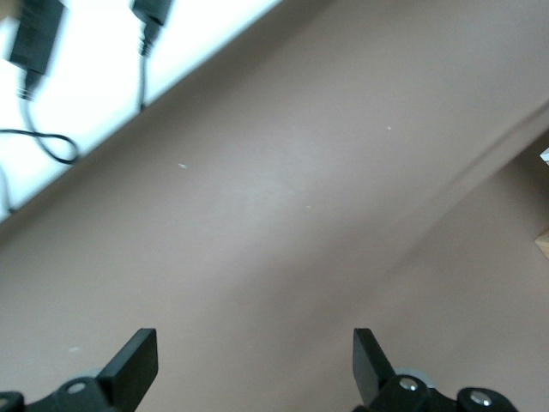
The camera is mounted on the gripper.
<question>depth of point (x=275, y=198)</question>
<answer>I'd say 47.8 centimetres.</answer>
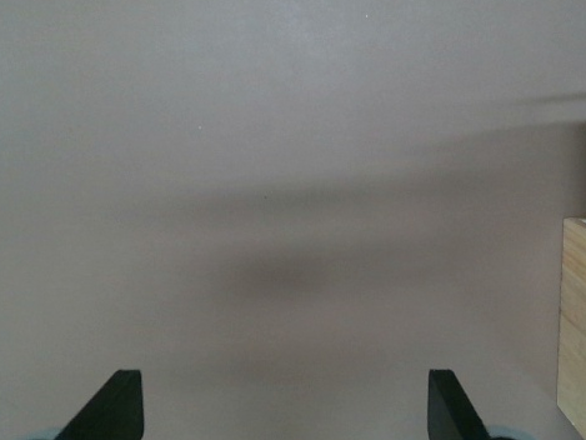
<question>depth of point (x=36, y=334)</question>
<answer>I'd say 62.5 centimetres.</answer>
